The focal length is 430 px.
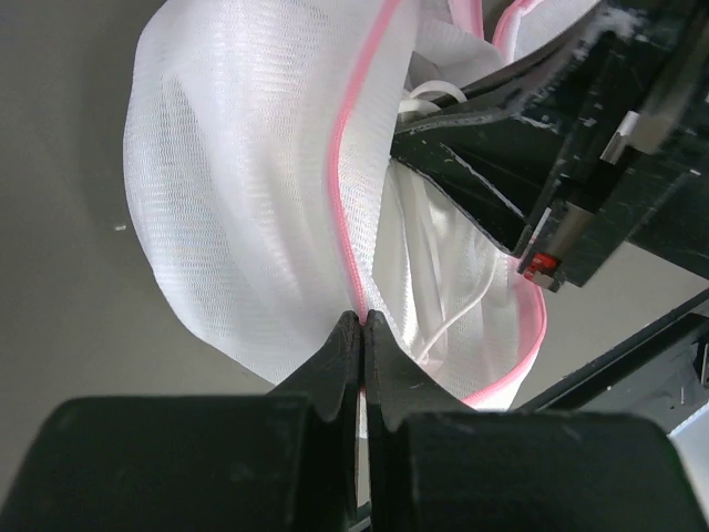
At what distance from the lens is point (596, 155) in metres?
0.120

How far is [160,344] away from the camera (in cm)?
19.8

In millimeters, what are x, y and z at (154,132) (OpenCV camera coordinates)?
(-65, -42, 136)

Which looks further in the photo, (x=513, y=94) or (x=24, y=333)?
(x=24, y=333)

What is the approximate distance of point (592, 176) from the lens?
0.126 metres

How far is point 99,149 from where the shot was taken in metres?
0.165

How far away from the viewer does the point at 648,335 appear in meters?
0.396

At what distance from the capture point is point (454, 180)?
18.6 centimetres

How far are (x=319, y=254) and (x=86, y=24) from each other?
11.9 cm

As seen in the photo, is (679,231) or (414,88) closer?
(679,231)

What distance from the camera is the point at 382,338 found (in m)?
0.114

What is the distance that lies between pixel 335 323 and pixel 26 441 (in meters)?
0.155

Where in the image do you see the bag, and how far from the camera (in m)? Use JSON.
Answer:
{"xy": [244, 165], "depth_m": 0.136}

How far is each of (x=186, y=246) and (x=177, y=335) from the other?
74mm

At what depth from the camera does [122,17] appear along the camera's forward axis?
0.512ft

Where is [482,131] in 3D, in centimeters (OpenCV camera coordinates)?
(4.3, -4.8, 15.3)

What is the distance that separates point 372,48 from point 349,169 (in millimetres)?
41
